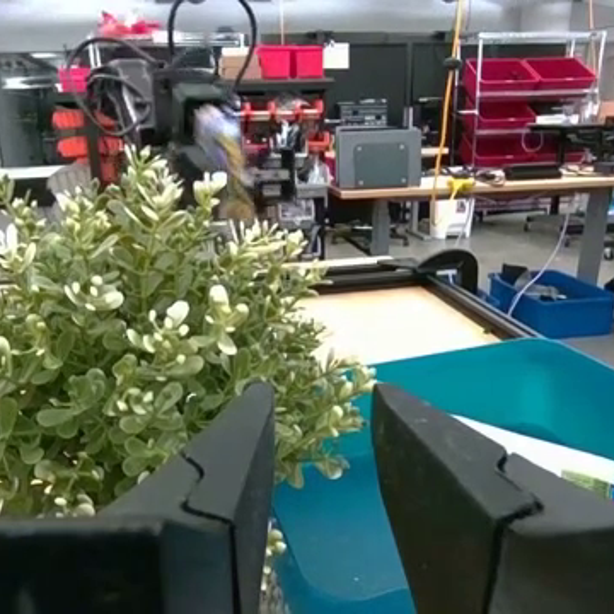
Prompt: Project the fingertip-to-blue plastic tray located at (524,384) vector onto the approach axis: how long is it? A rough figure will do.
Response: Looks like 283 millimetres.

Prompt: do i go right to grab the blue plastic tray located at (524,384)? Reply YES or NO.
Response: YES

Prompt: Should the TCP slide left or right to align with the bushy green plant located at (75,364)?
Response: Left for the bushy green plant located at (75,364).

